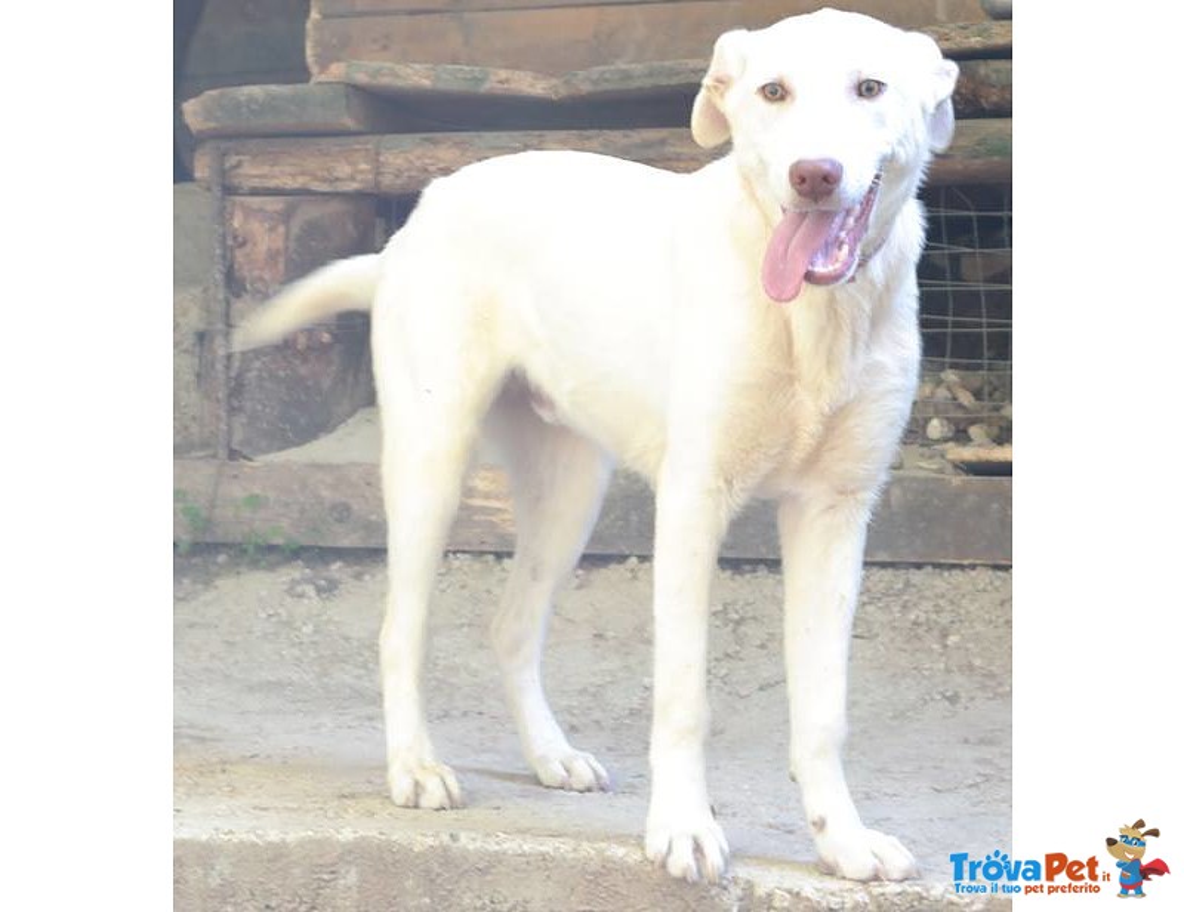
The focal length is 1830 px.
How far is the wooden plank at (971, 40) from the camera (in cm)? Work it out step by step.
Edge pixels: (919, 30), (1011, 26)
Actual span ≈ 26.6 cm
Apparent span = √((1011 - 919)² + (30 - 26)²) = 92 px
Distance from the camera = focal length · actual span / apparent span = 1830 · 26.6 / 92 = 529.1 cm
